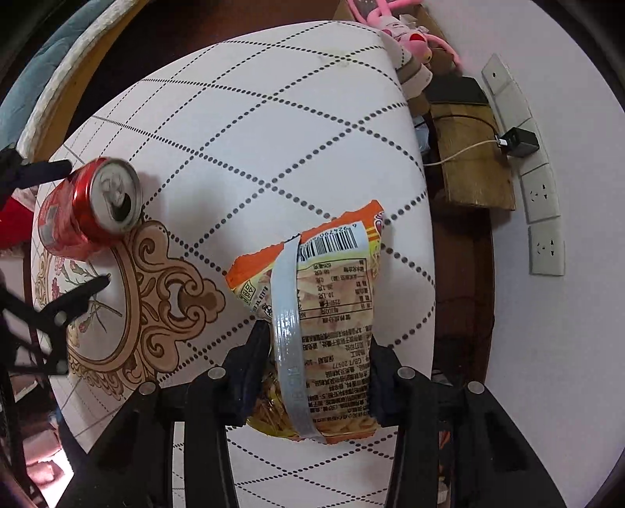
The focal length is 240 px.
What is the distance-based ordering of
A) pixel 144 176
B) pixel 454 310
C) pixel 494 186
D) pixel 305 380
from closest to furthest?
pixel 305 380
pixel 144 176
pixel 494 186
pixel 454 310

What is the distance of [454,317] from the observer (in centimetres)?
52.6

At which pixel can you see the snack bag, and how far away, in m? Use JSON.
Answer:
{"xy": [313, 324], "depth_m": 0.085}

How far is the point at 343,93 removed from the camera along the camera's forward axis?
0.14 metres

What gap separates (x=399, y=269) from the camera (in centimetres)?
13.3

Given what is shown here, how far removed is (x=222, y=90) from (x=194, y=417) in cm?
21.7

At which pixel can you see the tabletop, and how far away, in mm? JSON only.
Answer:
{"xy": [254, 129], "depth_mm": 146}

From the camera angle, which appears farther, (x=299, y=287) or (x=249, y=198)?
(x=249, y=198)

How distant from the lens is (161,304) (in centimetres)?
15.5

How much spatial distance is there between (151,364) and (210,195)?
0.14 metres

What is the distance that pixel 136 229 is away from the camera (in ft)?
0.52

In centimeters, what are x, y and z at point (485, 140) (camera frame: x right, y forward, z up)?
(32.0, 31.2, 23.1)

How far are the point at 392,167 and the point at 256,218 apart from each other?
8.9cm

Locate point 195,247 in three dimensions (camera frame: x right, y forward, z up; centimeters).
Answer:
(-7.9, 15.1, 1.2)

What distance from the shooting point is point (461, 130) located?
0.32 metres

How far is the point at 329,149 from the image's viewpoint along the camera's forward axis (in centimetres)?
13.8

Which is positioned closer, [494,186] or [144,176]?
[144,176]

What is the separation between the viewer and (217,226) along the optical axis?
0.488ft

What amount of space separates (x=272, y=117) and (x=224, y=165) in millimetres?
48
